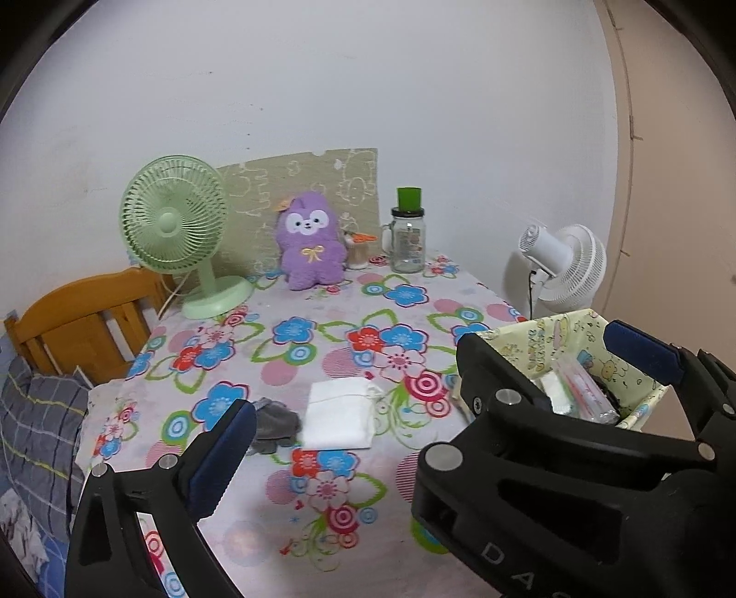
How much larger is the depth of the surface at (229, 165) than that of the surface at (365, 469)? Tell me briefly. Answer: Just about 27.8 cm.
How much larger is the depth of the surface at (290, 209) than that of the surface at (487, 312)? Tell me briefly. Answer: Just about 10.2 cm.
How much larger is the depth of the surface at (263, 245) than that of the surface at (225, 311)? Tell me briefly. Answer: Just about 12.8 cm.
